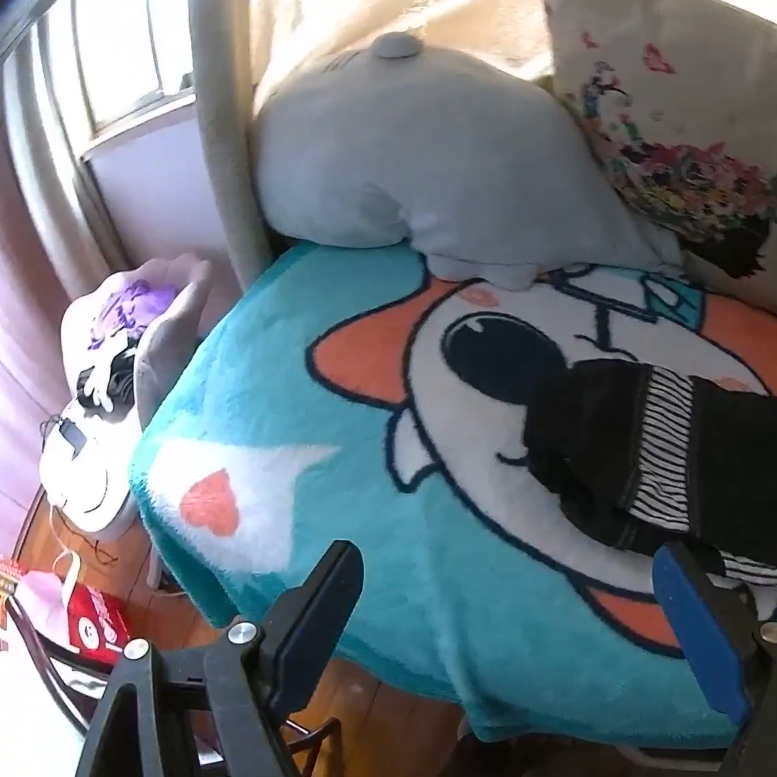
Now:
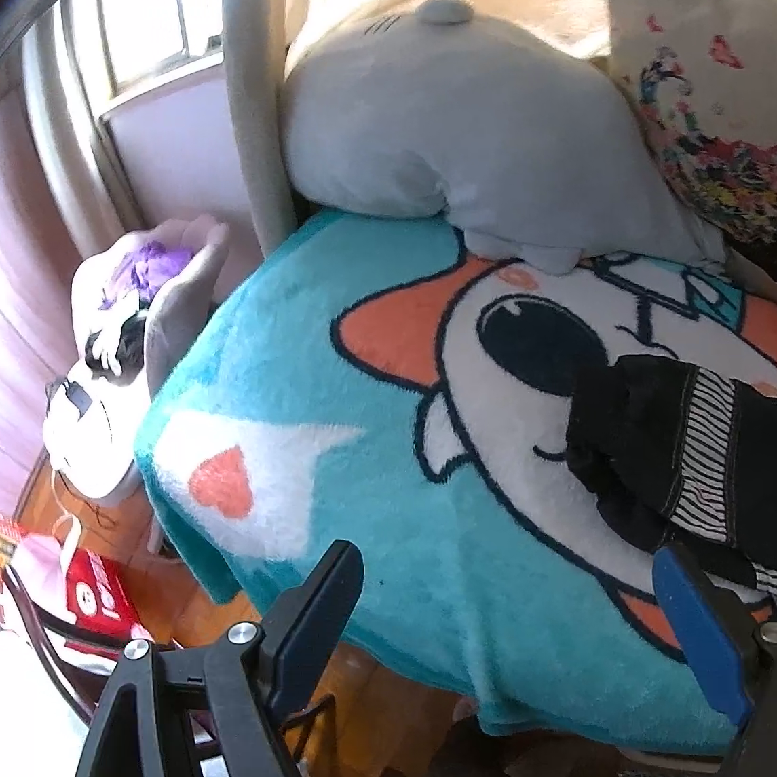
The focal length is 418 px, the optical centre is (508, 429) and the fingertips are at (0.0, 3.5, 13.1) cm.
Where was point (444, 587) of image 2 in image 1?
[418, 589]
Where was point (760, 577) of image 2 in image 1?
[729, 564]
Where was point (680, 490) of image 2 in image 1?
[638, 484]
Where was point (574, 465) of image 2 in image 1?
[533, 468]
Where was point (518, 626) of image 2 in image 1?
[490, 625]
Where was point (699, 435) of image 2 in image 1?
[656, 431]
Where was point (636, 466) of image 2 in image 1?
[592, 464]
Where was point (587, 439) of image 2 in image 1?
[545, 442]
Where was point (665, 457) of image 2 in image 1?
[622, 454]
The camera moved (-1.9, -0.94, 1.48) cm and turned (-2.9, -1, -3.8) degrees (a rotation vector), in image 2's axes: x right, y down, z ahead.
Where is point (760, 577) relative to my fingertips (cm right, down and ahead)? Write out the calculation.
In image 1: (729, 564)
Lens distortion: too large to triangulate
Depth by eye ≈ 22.3 cm
Right of the camera ≈ 16.4 cm
Down from the camera ≈ 9.6 cm
Offset = (right, down, depth) − fingertips = (16.4, 9.6, 22.3) − (0.0, 3.5, 13.1) = (16.4, 6.1, 9.2) cm
Between the fingers? no
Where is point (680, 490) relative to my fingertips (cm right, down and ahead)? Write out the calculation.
In image 1: (638, 484)
Lens distortion: too large to triangulate
Depth by eye ≈ 23.0 cm
Right of the camera ≈ 10.1 cm
Down from the camera ≈ 3.6 cm
Offset = (right, down, depth) − fingertips = (10.1, 3.6, 23.0) − (0.0, 3.5, 13.1) = (10.1, 0.1, 9.9) cm
Between the fingers? no
